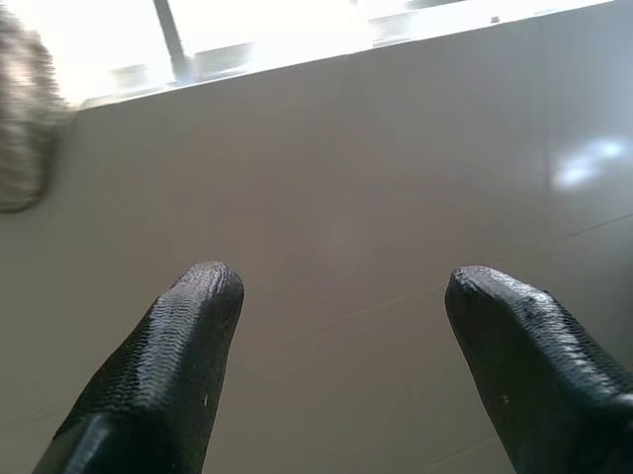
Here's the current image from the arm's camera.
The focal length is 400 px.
<question>So how far away from us is the point at (77, 128) in this picture? In centimetres, please. Digits only.</question>
<answer>29.4</answer>
<question>So how far away from us is the point at (241, 184) in this picture? In centimetres, please. Digits only.</question>
<answer>34.4</answer>
<question>So how far away from us is the point at (445, 80) in this picture? In centimetres, please. Digits only.</question>
<answer>37.5</answer>
<question>So how far away from us is the point at (520, 161) in this picture? In centimetres, please. Digits only.</question>
<answer>42.9</answer>
<question>So how far away from us is the point at (292, 118) in this picture? In centimetres, please. Digits only.</question>
<answer>34.3</answer>
<question>So how far away from us is the point at (114, 373) in this picture? In centimetres, please. Digits only.</question>
<answer>6.0</answer>
<question>Tell me the distance from the viewpoint to the point at (514, 99). In centimetres, please. Digits only.</question>
<answer>40.4</answer>
<question>How far is the point at (445, 80) located from the point at (114, 373)? In centimetres, please. Digits only.</question>
<answer>38.5</answer>
